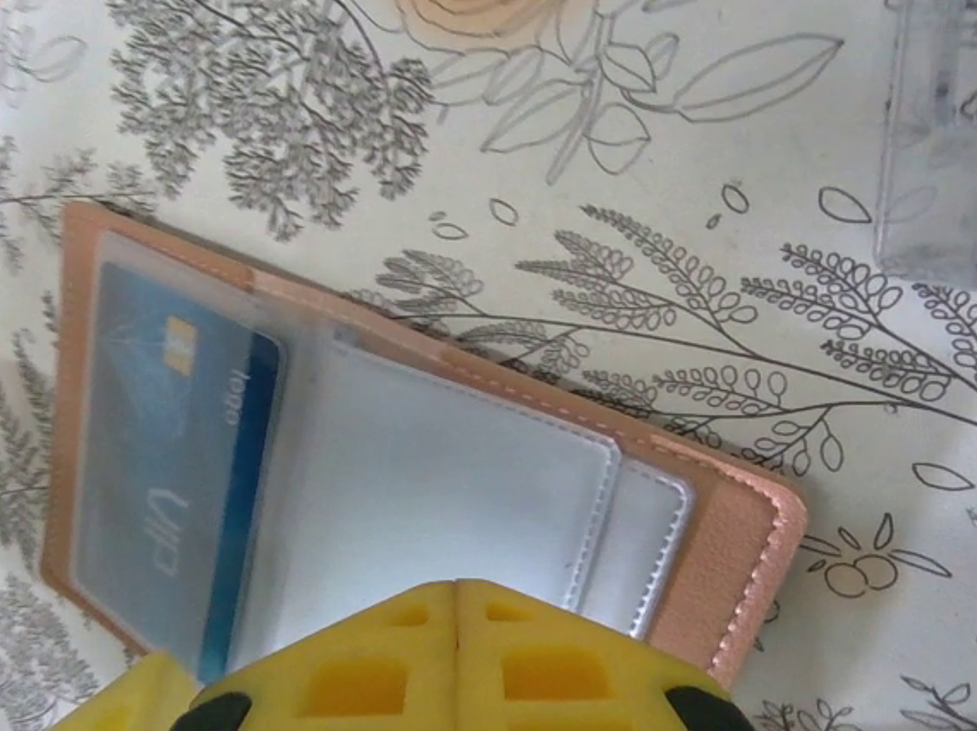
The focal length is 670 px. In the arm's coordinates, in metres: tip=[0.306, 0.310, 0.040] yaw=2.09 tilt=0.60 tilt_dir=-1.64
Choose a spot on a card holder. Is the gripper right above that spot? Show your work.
Card holder: pixel (720, 534)
Spot straight below the gripper: (523, 555)
Offset right in the picture ≈ 0.031 m
Offset up in the picture ≈ 0.009 m
Picture right, in the arm's axes = (cos(yaw), sin(yaw)) = (cos(2.09), sin(2.09)) = (-0.496, 0.868)
Picture up, in the arm's axes = (-sin(yaw), cos(yaw)) = (-0.868, -0.496)
Move = offset right × picture right + offset up × picture up = 0.031 × (-0.496, 0.868) + 0.009 × (-0.868, -0.496) = (-0.023, 0.022) m
New position = tip + move = (0.306, 0.310) + (-0.023, 0.022) = (0.283, 0.332) m
Length of the move = √((-0.023)² + 0.022²) = 0.032 m
Lined up (within 0.02 m)? 0.032 ≥ 0.02, so no
